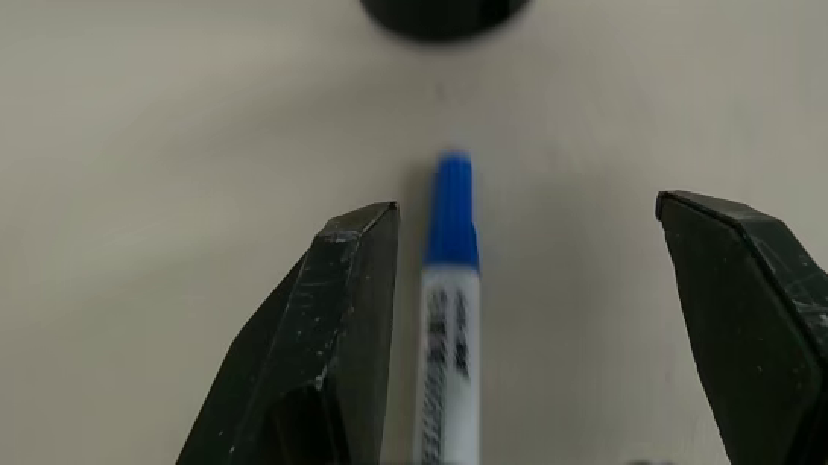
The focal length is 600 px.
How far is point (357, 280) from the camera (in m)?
0.073
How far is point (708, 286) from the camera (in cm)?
8.4
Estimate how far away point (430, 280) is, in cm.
11.7
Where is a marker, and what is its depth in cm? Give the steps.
Pixel: (447, 316)
Opposite edges: (421, 313), (479, 313)
Size in pixels = 479 − 421 = 58 px
True size ≈ 1.1 cm
Depth = focal length × true size / size in pixels = 600 × 1.1 / 58 = 11.4 cm
